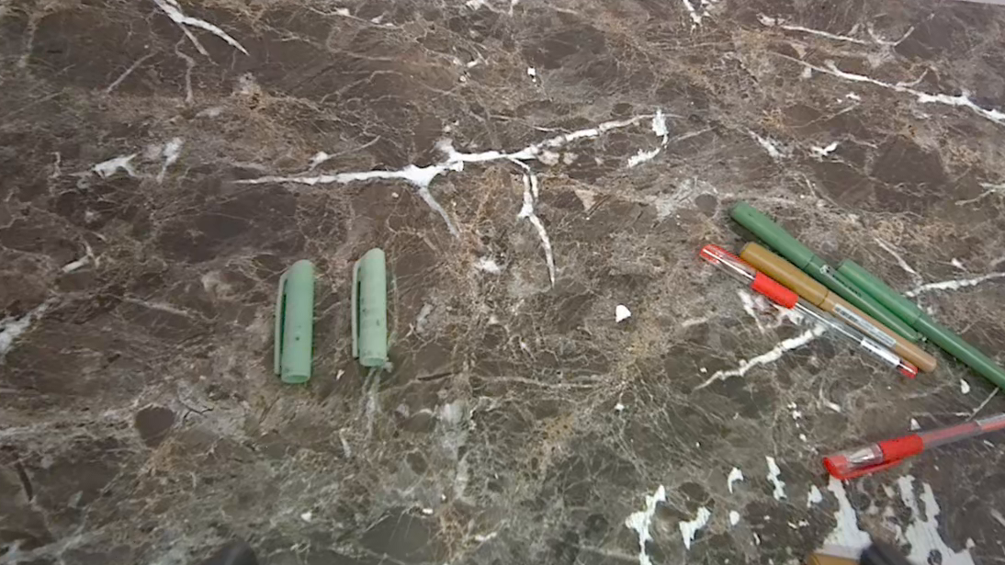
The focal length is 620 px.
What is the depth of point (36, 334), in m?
0.285
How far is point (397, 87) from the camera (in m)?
0.401
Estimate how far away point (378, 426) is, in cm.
30.2
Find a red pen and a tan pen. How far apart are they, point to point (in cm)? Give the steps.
Red pen: pixel (846, 465), depth ≈ 34.0 cm
Tan pen: pixel (754, 254), depth ≈ 39.2 cm
Offset across the image ≈ 11.2 cm
Depth offset = 39.2 − 34.0 = 5.2 cm
Distance = √(offset across the image² + depth offset²) = √(11.2² + 5.2²) = 12.3 cm
